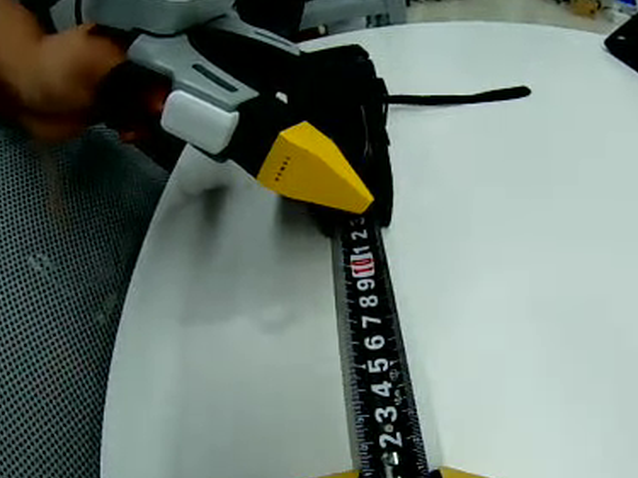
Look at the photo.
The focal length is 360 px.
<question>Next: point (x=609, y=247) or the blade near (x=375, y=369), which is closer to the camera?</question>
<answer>blade near (x=375, y=369)</answer>
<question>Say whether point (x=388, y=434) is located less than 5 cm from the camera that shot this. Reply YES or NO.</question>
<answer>NO</answer>
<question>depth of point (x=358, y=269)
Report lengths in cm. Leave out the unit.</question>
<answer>16.2</answer>
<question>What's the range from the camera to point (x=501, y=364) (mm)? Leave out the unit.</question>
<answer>125</answer>
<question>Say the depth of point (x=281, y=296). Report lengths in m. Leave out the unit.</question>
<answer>0.178</answer>
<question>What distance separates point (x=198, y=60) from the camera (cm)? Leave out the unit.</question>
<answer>15.0</answer>
